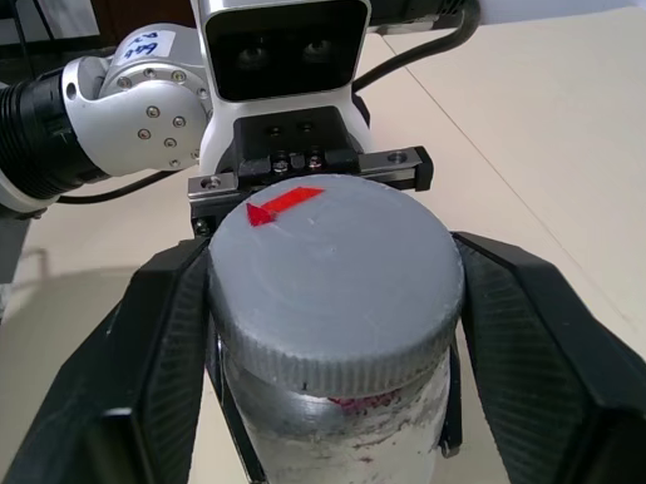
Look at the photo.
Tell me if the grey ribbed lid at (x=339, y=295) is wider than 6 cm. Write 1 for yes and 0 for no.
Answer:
0
